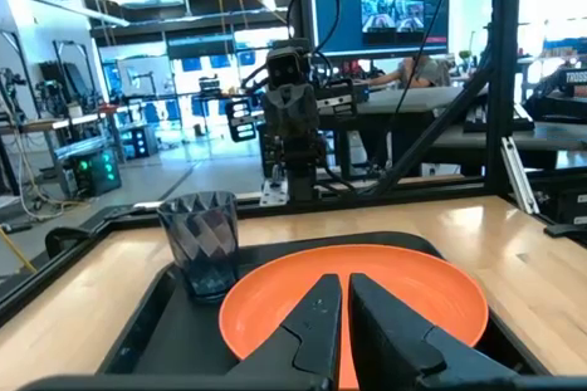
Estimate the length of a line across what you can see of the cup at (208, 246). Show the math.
True span ≈ 7.6 cm
Opposite edges: (171, 249), (236, 245)
Apparent span = √((236 − 171)² + (249 − 245)²) = 65 px
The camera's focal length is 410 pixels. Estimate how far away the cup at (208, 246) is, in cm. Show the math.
Depth = focal length × true span ÷ apparent span = 410 × 7.6 ÷ 65 = 47.9 cm
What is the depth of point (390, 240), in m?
0.59
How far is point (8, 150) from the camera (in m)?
4.17
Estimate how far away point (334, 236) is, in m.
0.62
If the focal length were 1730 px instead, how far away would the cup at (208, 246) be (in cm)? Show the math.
Depth = focal length × true span ÷ apparent span = 1730 × 7.6 ÷ 65 = 202.3 cm
